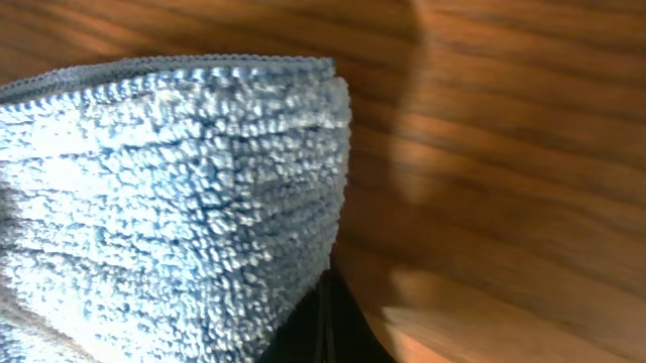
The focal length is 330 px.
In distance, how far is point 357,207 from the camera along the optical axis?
85 millimetres

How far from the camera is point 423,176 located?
0.251 feet

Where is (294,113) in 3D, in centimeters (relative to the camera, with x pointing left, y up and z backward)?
(0.6, 1.5, -7.2)

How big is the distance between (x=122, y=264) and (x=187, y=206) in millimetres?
31

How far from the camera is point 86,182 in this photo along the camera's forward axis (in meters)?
0.087

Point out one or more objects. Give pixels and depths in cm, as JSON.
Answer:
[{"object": "cloth", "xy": [172, 202], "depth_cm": 7.9}]

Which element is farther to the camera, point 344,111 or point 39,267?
point 39,267

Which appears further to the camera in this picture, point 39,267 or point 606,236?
point 39,267

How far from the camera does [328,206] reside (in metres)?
0.083

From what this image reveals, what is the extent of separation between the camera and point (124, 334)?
0.095 metres

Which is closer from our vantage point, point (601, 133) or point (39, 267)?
point (601, 133)

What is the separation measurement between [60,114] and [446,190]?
0.098 metres

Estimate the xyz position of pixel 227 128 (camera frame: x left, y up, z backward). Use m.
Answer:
(0.020, 0.011, -0.071)

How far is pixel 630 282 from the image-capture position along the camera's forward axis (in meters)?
0.068

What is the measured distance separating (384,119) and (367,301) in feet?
0.172

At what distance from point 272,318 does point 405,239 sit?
0.129 feet

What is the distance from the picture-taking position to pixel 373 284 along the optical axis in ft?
0.299

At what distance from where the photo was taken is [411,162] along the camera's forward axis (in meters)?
0.077
